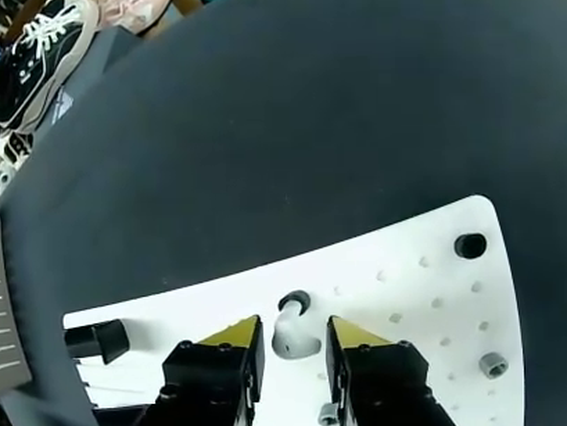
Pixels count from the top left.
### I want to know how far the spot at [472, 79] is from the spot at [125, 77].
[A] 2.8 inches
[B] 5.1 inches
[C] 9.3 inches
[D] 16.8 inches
C

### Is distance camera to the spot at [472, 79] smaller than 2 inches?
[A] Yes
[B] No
B

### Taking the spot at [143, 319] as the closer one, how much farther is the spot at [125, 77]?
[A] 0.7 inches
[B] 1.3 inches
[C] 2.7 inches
B

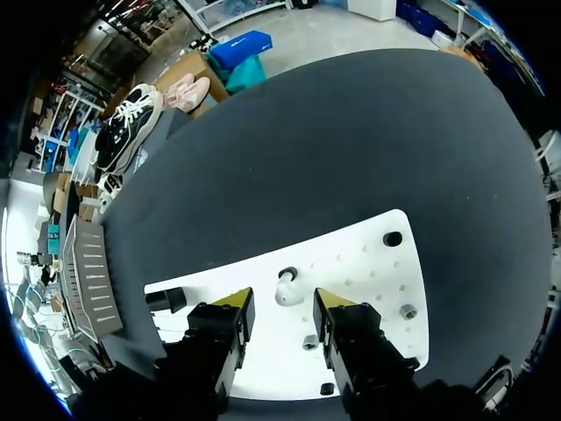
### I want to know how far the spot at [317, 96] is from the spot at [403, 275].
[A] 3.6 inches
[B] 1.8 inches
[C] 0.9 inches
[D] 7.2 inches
D

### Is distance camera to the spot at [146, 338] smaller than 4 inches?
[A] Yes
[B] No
B

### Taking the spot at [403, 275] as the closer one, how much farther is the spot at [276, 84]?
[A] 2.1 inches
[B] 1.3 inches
A

